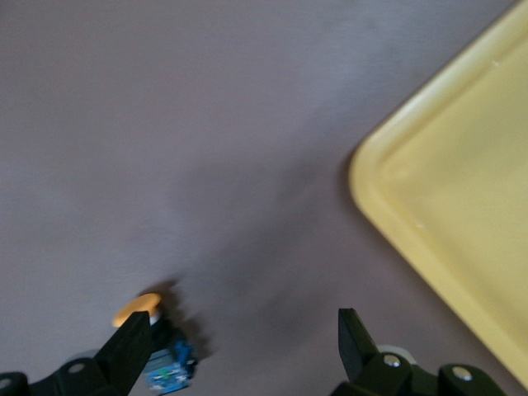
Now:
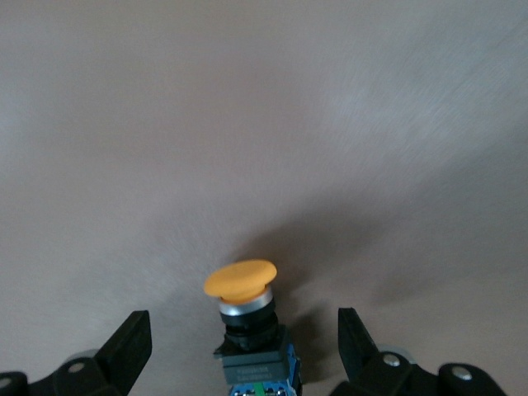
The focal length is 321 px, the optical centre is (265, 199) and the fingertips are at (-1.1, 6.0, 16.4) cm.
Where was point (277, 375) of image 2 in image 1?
[169, 362]
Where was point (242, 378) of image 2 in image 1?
[150, 368]
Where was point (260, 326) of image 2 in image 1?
[157, 333]
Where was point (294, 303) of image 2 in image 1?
[180, 313]
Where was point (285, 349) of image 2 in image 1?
[174, 345]
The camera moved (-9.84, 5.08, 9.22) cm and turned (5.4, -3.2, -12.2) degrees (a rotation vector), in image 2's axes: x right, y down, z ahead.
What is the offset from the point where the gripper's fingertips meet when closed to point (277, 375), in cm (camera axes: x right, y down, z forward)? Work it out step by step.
Match in image 1: (169, 362)
Lens distortion: small
With the camera's turn undone = (169, 362) rotated by (-5.4, 3.2, 12.2) degrees = (147, 375)
Disparity in x = 147 - 277 = -130 px
Pixels from centre = 147 - 265 = -118 px
Depth = (focal length × move right - pixels from centre × move ahead) / disparity = (321 × (-9.84) - (-118) × 9.22) / (-130) = (-3158.64 - (-1087.96)) / (-130) = -2070.68 / (-130) = 15.9 cm
Right of the camera = (x - centre x) × depth / focal length = (277 - 265) × 15.9 / 321 = 0.6 cm
Down from the camera = (y - centre y) × depth / focal length = (375 - 199) × 15.9 / 321 = 8.7 cm
Offset = (right, down, depth) - fingertips = (0.6, 8.7, 15.9) - (-1.1, 6.0, 16.4) = (1.7, 2.7, -0.5) cm
Between the fingers? no
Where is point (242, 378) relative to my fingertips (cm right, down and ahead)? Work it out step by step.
Match in image 1: (150, 368)
Lens distortion: small
With the camera's turn undone = (150, 368) rotated by (-5.4, 3.2, 12.2) degrees = (127, 376)
Disparity in x = 127 - 242 = -115 px
Pixels from centre = 127 - 265 = -138 px
Depth = (focal length × move right - pixels from centre × move ahead) / disparity = (321 × (-9.84) - (-138) × 9.22) / (-115) = (-3158.64 - (-1272.36)) / (-115) = -1886.28 / (-115) = 16.4 cm
Right of the camera ≈ -1.2 cm
Down from the camera ≈ 9.3 cm
Offset = (right, down, depth) - fingertips = (-1.2, 9.3, 16.4) - (-1.1, 6.0, 16.4) = (-0.1, 3.3, 0.0) cm
Between the fingers? no
